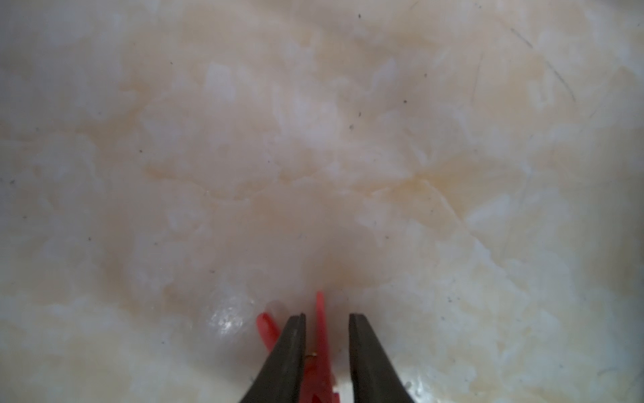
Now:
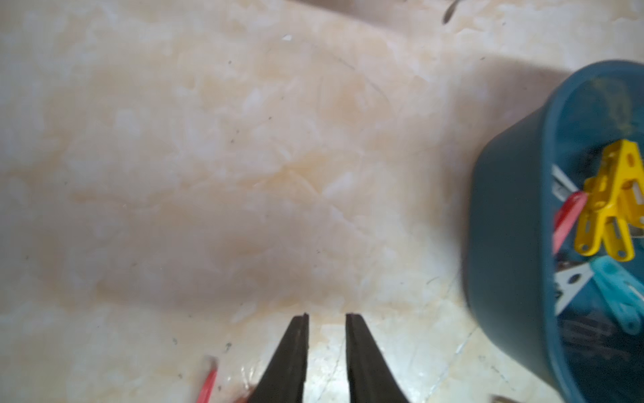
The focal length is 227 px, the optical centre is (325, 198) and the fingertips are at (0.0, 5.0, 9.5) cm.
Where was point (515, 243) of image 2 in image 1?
out of view
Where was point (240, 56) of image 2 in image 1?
[374, 9]
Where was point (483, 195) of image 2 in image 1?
out of view
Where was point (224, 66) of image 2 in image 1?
[352, 20]
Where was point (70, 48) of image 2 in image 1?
out of view
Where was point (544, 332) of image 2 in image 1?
out of view
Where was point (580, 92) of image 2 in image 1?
out of view
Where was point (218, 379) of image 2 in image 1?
out of view
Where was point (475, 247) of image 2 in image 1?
out of view
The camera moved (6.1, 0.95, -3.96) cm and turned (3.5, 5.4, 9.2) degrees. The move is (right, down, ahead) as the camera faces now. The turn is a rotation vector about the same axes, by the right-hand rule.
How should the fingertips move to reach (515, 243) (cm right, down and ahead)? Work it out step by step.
Match in image 1: out of view, so can't triangulate
Depth by eye: about 11.4 cm
Right of the camera: about 9.6 cm
Down from the camera: about 2.1 cm
Offset = (right, down, depth) - fingertips = (9.6, 2.1, 11.4) - (0.0, 5.0, 9.5) = (9.6, -2.9, 1.9) cm
Is that point where the fingertips would close? no
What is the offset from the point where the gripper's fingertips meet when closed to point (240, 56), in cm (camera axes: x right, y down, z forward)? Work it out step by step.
Match in image 1: (374, 9)
Lens distortion: small
Without the rotation = (374, 9) rotated by (-3.5, -5.4, -9.2) degrees = (322, 30)
Parallax in x = 322 - 240 = 82 px
Pixels from centre = 322 - 325 = -3 px
Depth = (focal length * move right - pixels from centre * move ahead) / parallax = (227 * 6.1 - (-3) * (-3.96)) / 82 = (1384.7 - 11.88) / 82 = 1372.82 / 82 = 16.7 cm
Right of the camera: about -6.3 cm
Down from the camera: about -9.9 cm
Offset = (right, down, depth) - fingertips = (-6.3, -9.9, 16.7) - (0.0, 5.0, 9.5) = (-6.3, -14.9, 7.2) cm
Is that point where the fingertips would close? no
